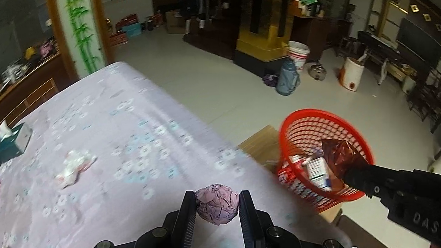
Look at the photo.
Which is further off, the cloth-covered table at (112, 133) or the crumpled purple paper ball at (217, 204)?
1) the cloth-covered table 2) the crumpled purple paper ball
1) the cloth-covered table
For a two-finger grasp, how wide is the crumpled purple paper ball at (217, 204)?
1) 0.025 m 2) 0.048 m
1) 0.025 m
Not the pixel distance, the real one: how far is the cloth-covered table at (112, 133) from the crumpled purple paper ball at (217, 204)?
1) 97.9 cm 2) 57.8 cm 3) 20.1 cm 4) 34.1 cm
4) 34.1 cm
